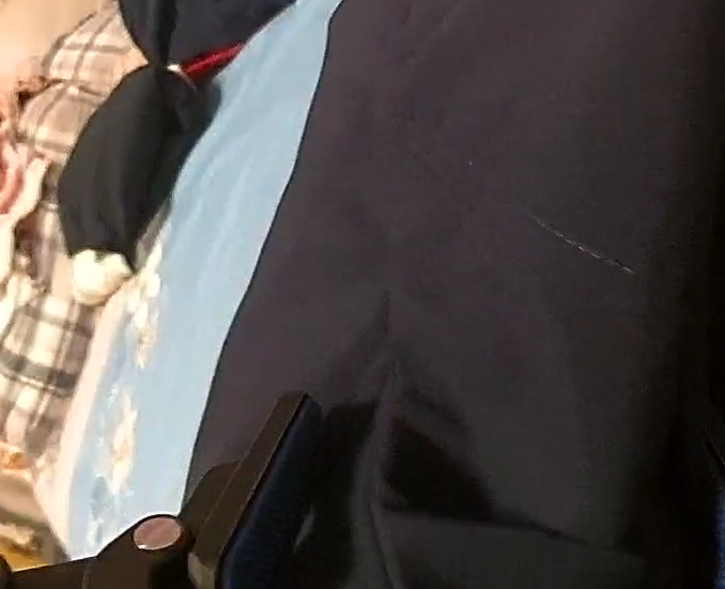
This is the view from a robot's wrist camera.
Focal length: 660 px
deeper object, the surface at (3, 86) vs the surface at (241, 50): surface at (3, 86)
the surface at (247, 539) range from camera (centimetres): 9
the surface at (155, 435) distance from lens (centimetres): 47
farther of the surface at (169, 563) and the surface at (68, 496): surface at (68, 496)
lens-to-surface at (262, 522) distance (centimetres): 9
